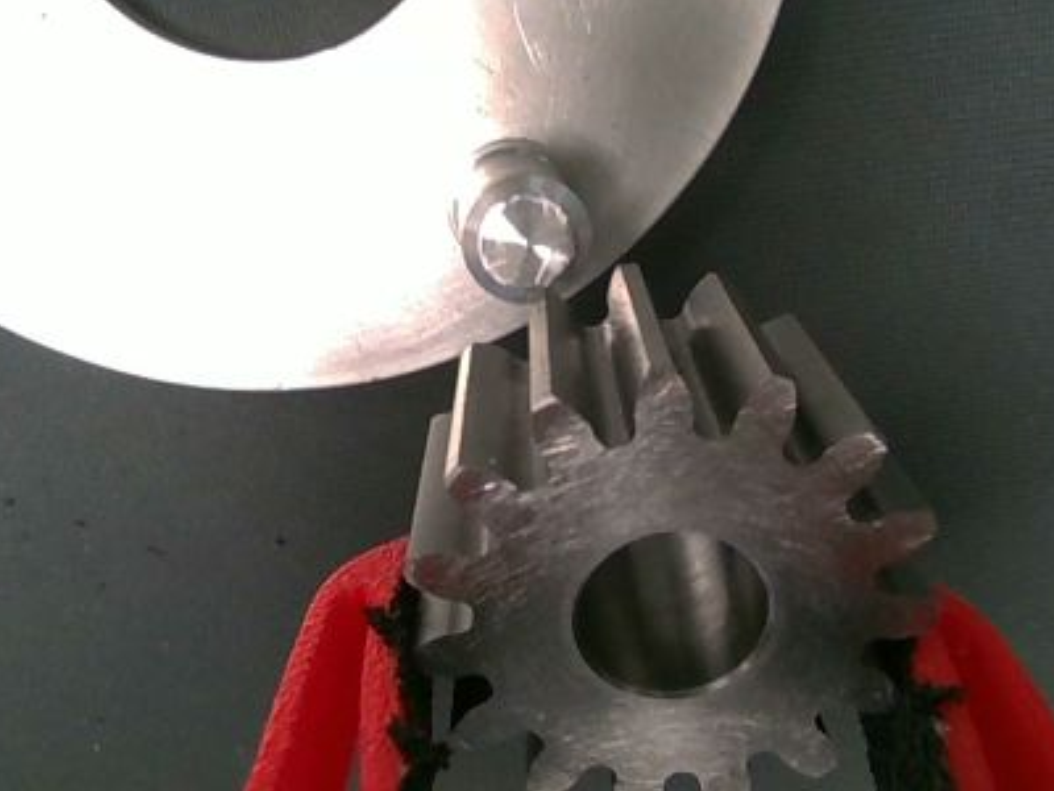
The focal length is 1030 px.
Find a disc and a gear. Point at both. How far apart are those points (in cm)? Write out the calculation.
Disc: pixel (172, 212), depth ≈ 12.8 cm
Gear: pixel (665, 512), depth ≈ 7.6 cm
Gap in the image plane ≈ 6.2 cm
Depth gap = 12.8 - 7.6 = 5.2 cm
Total distance = √(gap in the image plane² + depth gap²) = √(6.2² + 5.2²) = 8.1 cm
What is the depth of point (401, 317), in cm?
13.4
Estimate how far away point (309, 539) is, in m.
0.154
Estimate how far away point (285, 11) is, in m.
0.128
